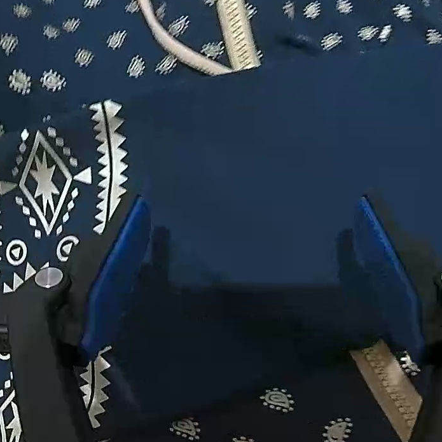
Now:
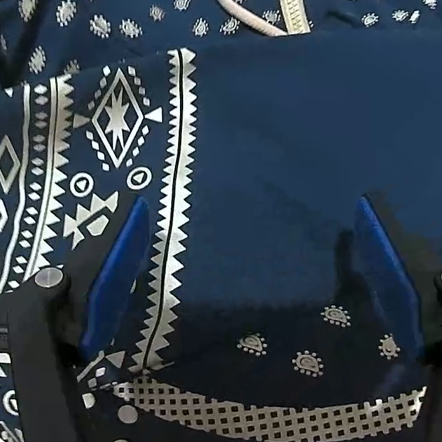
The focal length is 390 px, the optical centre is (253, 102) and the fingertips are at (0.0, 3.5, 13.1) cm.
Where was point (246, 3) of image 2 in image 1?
[183, 36]
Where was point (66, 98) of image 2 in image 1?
out of view
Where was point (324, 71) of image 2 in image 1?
[268, 111]
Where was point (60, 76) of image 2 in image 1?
out of view
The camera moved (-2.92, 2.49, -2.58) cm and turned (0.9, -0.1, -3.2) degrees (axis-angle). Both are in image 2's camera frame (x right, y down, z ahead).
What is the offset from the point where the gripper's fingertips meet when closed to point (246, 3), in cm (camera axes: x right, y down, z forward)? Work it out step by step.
Match in image 1: (183, 36)
Lens distortion: small
Corrected for the turn = (183, 36) rotated by (-0.9, 0.1, 3.2) degrees = (187, 39)
Disparity in x = 187 − 246 = -59 px
Pixels from centre = 187 − 253 = -66 px
Depth = (focal length × move right − pixels from centre × move ahead) ÷ disparity = (390 × (-2.92) − (-66) × (-2.58)) ÷ (-59) = (-1138.8 − 170.28) ÷ (-59) = -1309.08 ÷ (-59) = 22.2 cm
Right of the camera ≈ -0.4 cm
Down from the camera ≈ -5.8 cm
From the fingertips = (right, down, depth) − fingertips = (-0.4, -5.8, 22.2) − (0.0, 3.5, 13.1) = (-0.4, -9.3, 9.1) cm
Between the fingers? no
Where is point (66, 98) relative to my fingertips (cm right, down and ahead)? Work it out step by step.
Match in image 1: out of view, so can't triangulate
Depth by eye ≈ 16.1 cm
Right of the camera ≈ -8.4 cm
Down from the camera ≈ -0.2 cm
From the fingertips = (right, down, depth) − fingertips = (-8.4, -0.2, 16.1) − (0.0, 3.5, 13.1) = (-8.4, -3.7, 3.0) cm
Between the fingers? no
